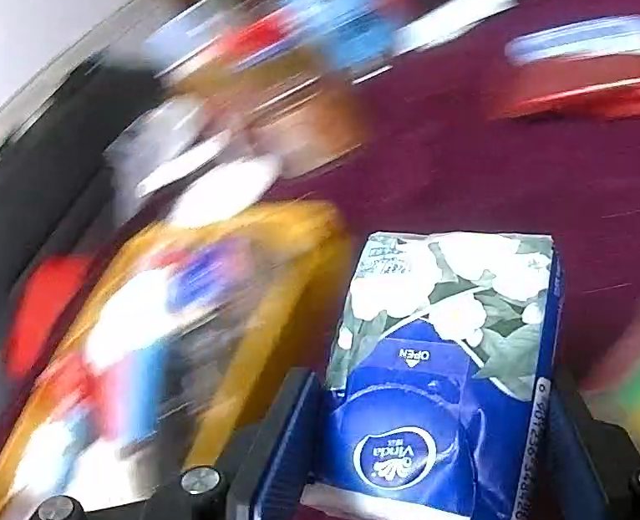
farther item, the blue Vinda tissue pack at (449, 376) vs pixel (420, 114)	pixel (420, 114)
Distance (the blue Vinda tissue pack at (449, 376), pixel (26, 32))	1.79 meters
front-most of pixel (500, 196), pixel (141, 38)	pixel (500, 196)
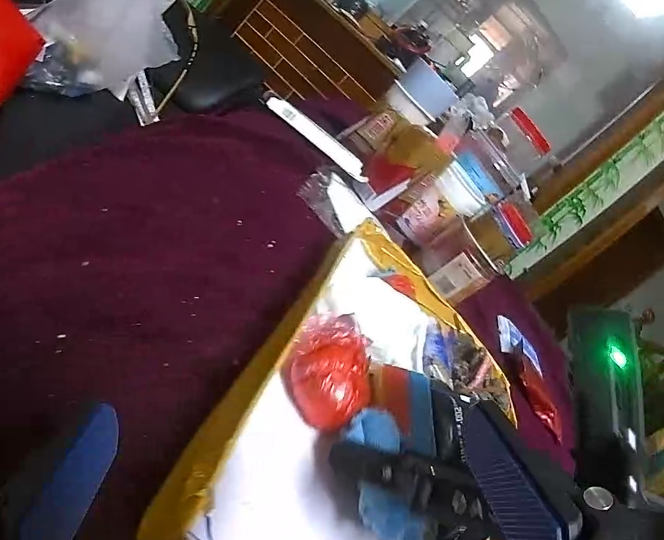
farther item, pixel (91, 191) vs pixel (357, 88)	pixel (357, 88)
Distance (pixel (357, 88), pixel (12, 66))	0.99 meters
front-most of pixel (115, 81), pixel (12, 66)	pixel (12, 66)
